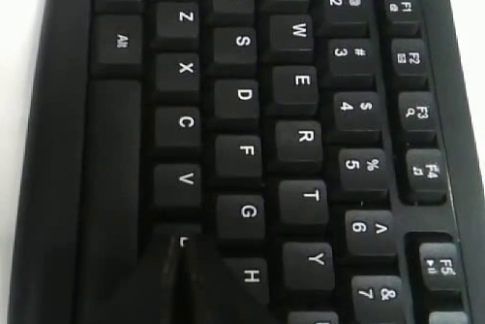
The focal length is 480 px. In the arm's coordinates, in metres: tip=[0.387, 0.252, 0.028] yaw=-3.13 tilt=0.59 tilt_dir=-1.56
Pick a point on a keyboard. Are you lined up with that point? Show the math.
Keyboard: at (262, 99)
Where the gripper would land: (178, 290)
Offset right in the image ~ 0.027 m
Offset up in the image ~ 0.061 m
Image right, in the arm's axes = (cos(yaw), sin(yaw)) = (cos(-3.13), sin(-3.13)) = (-1.000, -0.012)
Image up, in the arm's axes = (-sin(yaw), cos(yaw)) = (0.012, -1.000)
Move = offset right * image right + offset up * image up = 0.027 * (-1.000, -0.012) + 0.061 * (0.012, -1.000) = (-0.026, -0.061) m
Target = tip + move = (0.387, 0.252) + (-0.026, -0.061) = (0.361, 0.191) m
Distance to move = sqrt((-0.026)**2 + (-0.061)**2) = 0.066 m
Lined up (within 0.02 m)? 0.066 >= 0.02, so no
